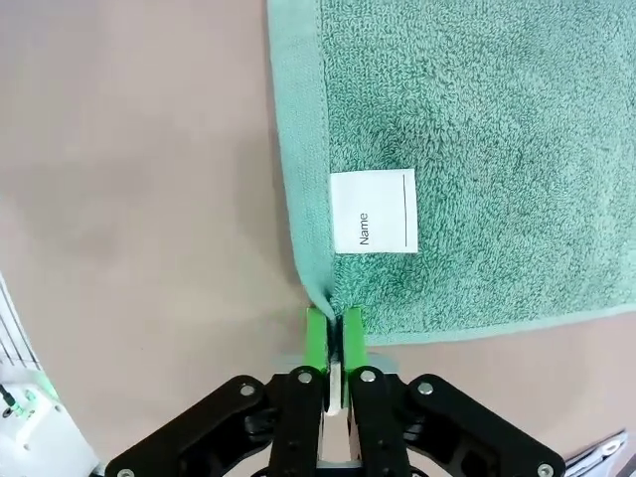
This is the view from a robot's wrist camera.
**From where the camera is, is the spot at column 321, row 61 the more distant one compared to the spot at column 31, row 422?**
No

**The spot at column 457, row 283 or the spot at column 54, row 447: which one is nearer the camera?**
The spot at column 457, row 283

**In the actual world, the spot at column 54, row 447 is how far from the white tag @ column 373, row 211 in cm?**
47.3 centimetres

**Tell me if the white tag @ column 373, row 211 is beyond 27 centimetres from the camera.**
No

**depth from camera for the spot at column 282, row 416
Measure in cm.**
9.0 centimetres

